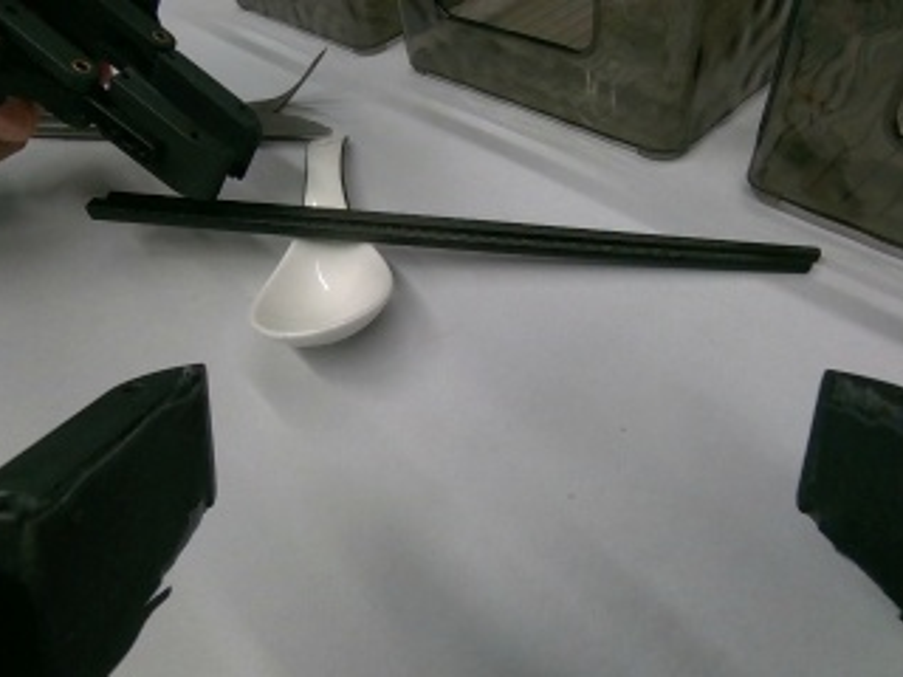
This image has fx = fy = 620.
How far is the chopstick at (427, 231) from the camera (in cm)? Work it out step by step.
Real size: about 23.6 cm
Opposite edges: (88, 204), (814, 262)
Apparent size = sqrt((814 - 88)^2 + (262 - 204)^2) = 728 px
Depth = focal length * real size / apparent size = 620 * 23.6 / 728 = 20.1 cm
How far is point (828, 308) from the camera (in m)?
0.166
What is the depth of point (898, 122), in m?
0.154
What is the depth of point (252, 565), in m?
0.146
